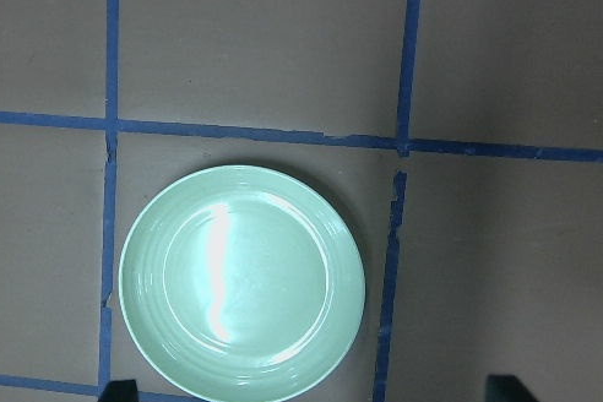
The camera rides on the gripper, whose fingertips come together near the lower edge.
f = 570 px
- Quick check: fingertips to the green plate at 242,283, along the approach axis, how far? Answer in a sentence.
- Ignoring sideways offset, the green plate at 242,283 is ahead of the fingertips along the tool axis by 32.0 centimeters.
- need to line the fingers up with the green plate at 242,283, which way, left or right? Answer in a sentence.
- To reach the green plate at 242,283, the hand has to go left.
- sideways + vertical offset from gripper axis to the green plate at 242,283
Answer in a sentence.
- The sideways and vertical offset from the gripper's axis to the green plate at 242,283 is 3.1 centimeters to the left and 5.9 centimeters down.
